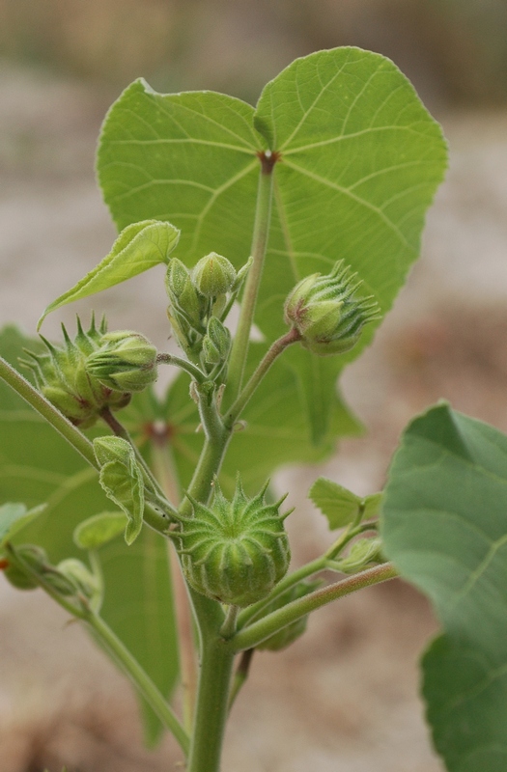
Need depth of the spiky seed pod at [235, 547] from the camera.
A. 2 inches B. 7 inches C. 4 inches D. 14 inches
B.
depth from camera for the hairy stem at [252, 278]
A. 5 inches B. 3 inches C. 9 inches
C.
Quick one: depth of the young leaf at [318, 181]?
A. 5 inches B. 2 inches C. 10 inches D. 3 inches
C.
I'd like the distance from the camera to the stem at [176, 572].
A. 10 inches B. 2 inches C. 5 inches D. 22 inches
A.
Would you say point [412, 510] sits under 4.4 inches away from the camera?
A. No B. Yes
A.
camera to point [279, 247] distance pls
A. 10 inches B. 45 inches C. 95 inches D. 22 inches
A.
